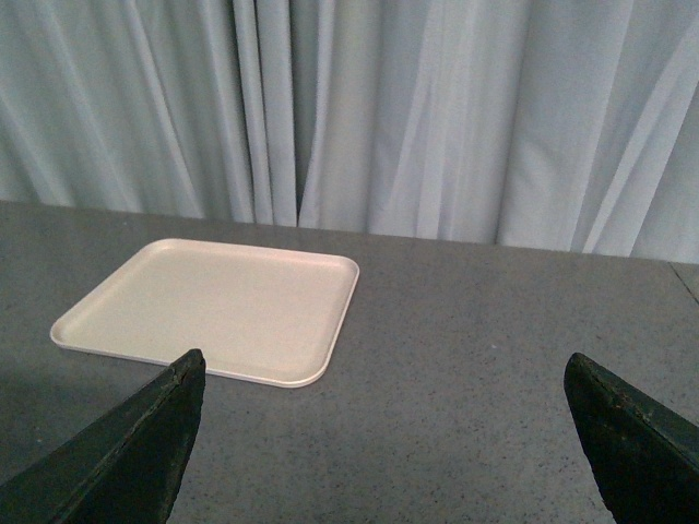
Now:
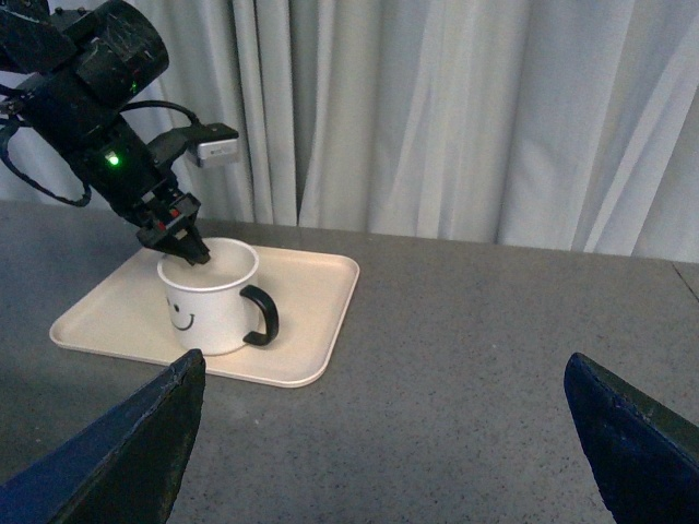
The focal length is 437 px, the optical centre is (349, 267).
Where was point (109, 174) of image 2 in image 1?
moved
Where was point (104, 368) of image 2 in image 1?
[104, 368]
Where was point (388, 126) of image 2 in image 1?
[388, 126]
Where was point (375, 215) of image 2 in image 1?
[374, 216]
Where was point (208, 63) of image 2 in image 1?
[208, 64]
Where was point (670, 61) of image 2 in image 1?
[668, 63]
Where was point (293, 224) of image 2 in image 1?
[292, 225]
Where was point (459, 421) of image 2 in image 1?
[459, 421]
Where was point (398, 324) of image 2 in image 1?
[397, 325]
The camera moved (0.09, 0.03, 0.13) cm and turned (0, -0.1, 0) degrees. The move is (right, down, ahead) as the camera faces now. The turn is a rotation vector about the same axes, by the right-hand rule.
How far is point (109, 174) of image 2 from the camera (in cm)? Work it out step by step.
Same point in image 1: it moved, so can't triangulate
Depth by eye: about 34.9 cm
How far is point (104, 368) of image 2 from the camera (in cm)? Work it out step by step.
Same point in image 1: (104, 368)
Lens distortion: small
With the camera's turn undone = (104, 368) rotated by (0, 0.1, 0) degrees = (105, 368)
Shift in x = 105 - 104 = 1 px, too small to triangulate
Depth by eye: about 42.7 cm
